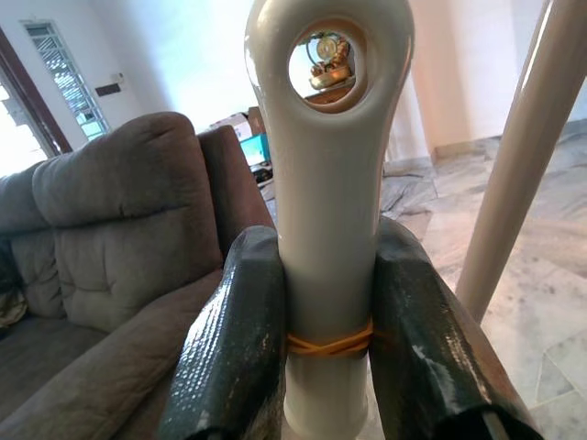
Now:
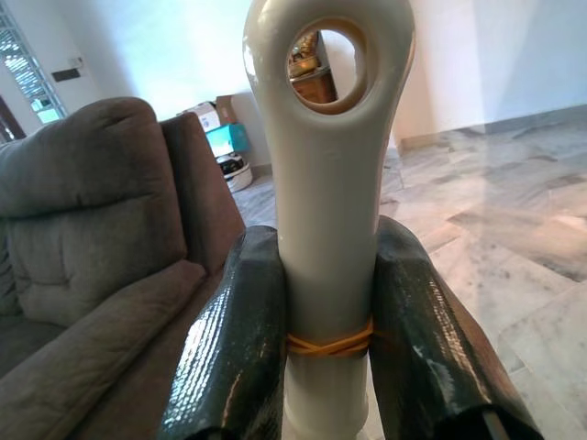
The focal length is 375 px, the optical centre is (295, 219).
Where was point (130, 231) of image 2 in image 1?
[169, 241]
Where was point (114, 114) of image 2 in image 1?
[155, 128]
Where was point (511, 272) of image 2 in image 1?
[556, 287]
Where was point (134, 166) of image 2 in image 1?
[173, 178]
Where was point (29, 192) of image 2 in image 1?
[76, 202]
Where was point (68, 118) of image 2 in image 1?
[112, 133]
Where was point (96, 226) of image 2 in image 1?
[137, 236]
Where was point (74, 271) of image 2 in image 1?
[116, 279]
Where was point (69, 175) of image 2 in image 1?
[112, 187]
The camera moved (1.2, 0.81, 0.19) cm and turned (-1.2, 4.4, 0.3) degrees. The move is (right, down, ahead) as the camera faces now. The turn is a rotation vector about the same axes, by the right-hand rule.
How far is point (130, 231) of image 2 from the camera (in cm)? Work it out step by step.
Match in image 1: (169, 241)
Lens distortion: small
With the camera's turn undone = (169, 241) rotated by (1.2, -4.4, -0.3) degrees = (136, 234)
Parallax in x = 136 - 130 = 6 px, too small to triangulate
Depth by eye ≈ 82.8 cm
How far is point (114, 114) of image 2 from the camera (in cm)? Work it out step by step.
Match in image 1: (155, 128)
Lens distortion: small
With the camera's turn undone = (155, 128) rotated by (1.2, -4.4, -0.3) degrees = (120, 117)
Parallax in x = 120 - 114 = 6 px, too small to triangulate
Depth by eye ≈ 82.1 cm
